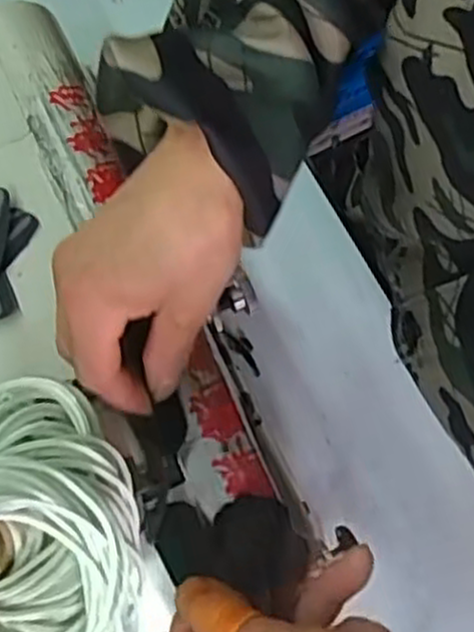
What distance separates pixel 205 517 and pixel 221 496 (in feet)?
0.040

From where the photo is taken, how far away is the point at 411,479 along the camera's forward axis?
0.540 m

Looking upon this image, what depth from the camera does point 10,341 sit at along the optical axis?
1.264ft

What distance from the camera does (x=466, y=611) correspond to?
52.8 centimetres

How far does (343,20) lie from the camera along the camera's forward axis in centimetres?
31.2

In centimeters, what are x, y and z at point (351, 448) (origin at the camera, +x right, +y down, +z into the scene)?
(7.3, 8.3, 53.8)

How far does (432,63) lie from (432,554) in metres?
0.336

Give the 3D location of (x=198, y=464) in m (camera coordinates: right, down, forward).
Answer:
(-0.020, 0.069, 0.387)

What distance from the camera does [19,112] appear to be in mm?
404

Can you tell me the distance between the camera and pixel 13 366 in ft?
1.261

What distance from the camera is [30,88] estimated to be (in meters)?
0.408

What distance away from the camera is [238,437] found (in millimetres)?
392

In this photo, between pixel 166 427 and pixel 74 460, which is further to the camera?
pixel 166 427

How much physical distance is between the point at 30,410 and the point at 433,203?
0.225m

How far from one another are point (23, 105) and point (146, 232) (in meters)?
0.153

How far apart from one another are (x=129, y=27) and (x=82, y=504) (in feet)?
1.642

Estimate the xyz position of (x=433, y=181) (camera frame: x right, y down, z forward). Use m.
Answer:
(0.088, -0.063, 0.349)

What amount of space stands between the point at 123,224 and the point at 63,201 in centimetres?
10.1

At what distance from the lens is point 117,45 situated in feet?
0.954
